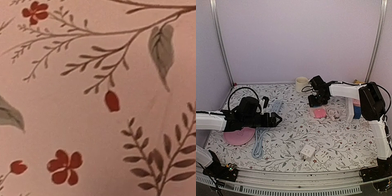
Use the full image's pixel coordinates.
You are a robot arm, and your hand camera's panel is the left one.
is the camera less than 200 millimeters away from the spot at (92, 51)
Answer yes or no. Yes
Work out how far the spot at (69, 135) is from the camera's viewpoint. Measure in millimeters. Looks like 128 millimeters.
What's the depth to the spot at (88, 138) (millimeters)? It's roughly 127 millimeters from the lens.
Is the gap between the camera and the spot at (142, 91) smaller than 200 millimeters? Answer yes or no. Yes
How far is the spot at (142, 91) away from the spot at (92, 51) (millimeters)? 31 millimeters
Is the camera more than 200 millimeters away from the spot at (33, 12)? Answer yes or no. No
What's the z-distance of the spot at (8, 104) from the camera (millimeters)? The camera is 136 millimeters from the spot at (8, 104).
